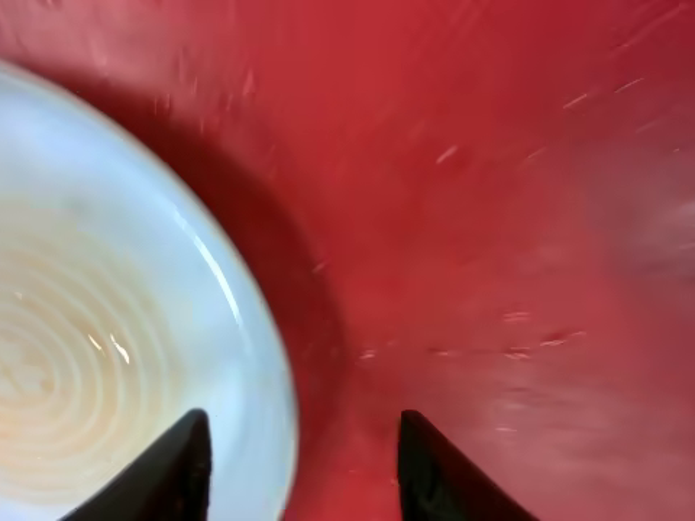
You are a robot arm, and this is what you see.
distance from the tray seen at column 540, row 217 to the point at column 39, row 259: 13.2 centimeters
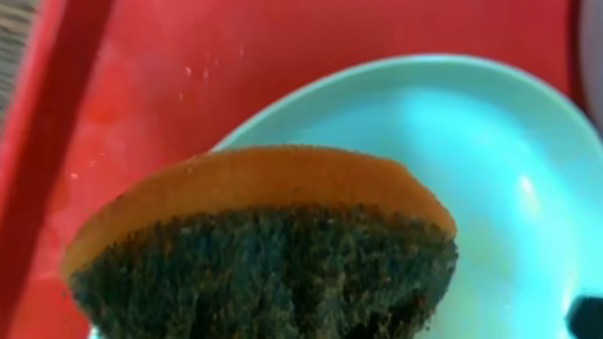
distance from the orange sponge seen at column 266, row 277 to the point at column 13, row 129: 7.1 centimeters
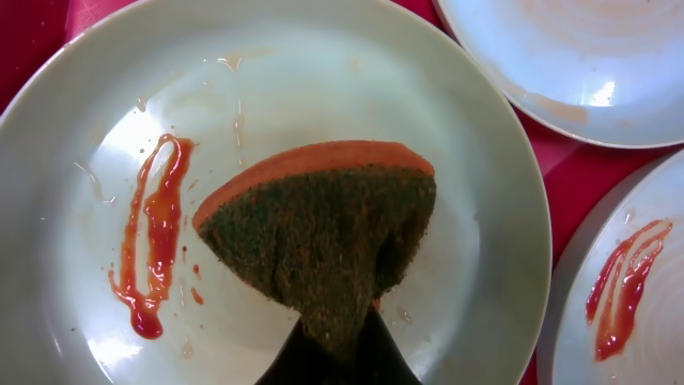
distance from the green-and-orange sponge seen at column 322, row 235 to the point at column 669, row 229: 17.1 centimeters
